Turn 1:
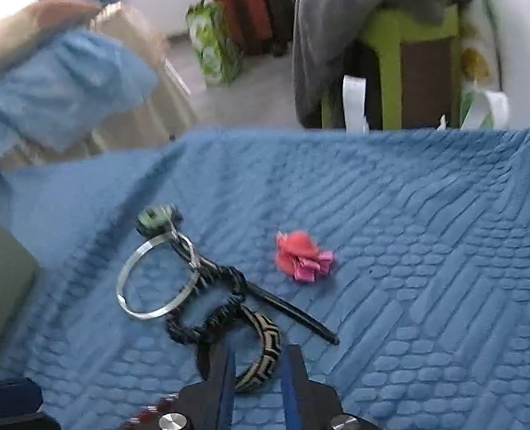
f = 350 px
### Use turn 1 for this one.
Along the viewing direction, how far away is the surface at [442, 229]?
21.7 centimetres.

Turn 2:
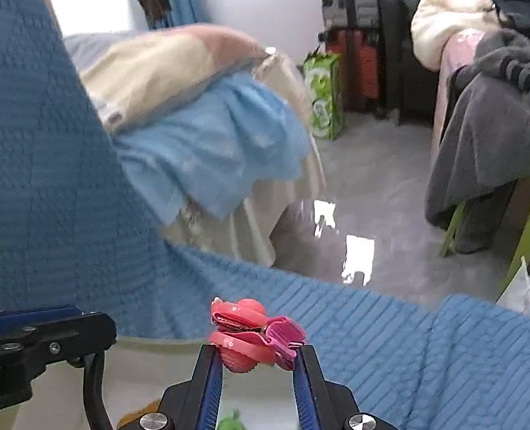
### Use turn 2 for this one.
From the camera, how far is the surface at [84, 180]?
35.0 centimetres.

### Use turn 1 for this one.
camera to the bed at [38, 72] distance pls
52.6 centimetres.

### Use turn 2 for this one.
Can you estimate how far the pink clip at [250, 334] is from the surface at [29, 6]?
38.1 centimetres.

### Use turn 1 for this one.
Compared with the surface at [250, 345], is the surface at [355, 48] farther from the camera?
Yes.

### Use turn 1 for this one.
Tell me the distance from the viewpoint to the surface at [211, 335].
18.4 centimetres.

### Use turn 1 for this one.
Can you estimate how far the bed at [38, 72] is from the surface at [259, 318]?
63.7 centimetres.

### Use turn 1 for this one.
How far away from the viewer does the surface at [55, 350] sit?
19.6 centimetres.

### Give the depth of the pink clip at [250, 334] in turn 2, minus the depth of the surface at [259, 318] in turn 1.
-7.0 centimetres.

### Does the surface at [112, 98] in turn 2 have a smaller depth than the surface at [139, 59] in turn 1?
Yes.

